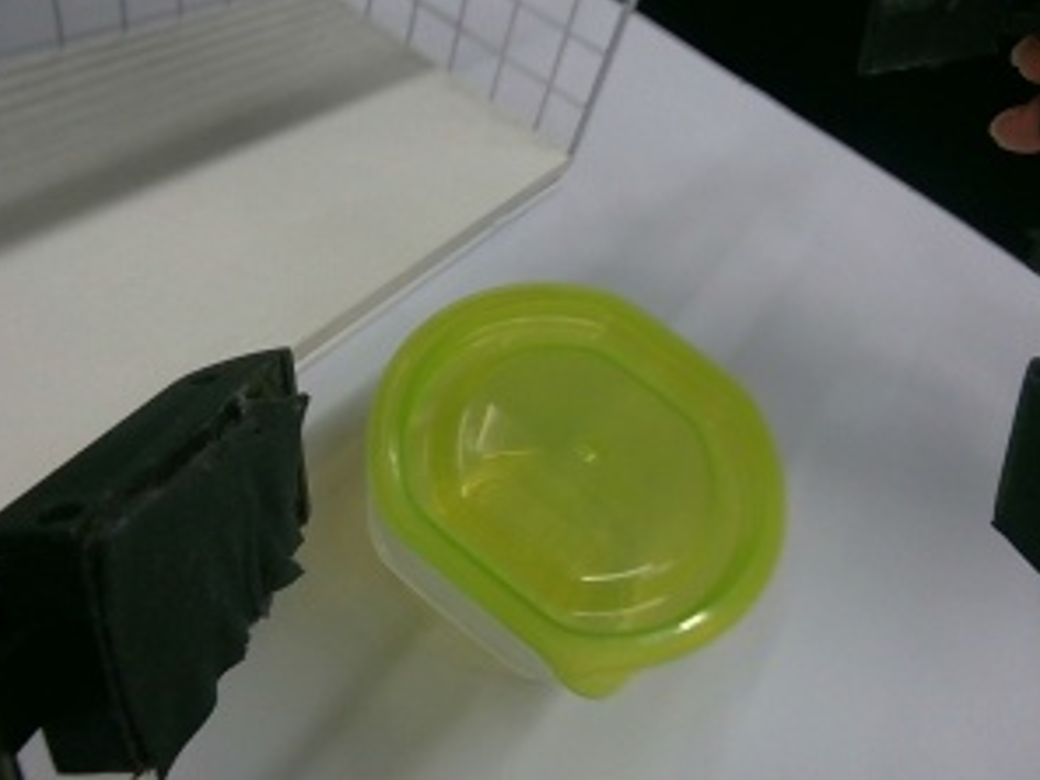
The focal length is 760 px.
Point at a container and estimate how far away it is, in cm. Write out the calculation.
Position in the image: (576, 473)
Edge pixels: (404, 346), (736, 620)
Size in pixels = sqrt((736 - 404)^2 + (620 - 346)^2) = 430 px
Physical size ≈ 9.9 cm
Distance = focal length * physical size / size in pixels = 760 * 9.9 / 430 = 17.5 cm
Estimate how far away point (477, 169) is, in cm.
31.3
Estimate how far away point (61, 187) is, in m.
0.236
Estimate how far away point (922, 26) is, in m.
0.202
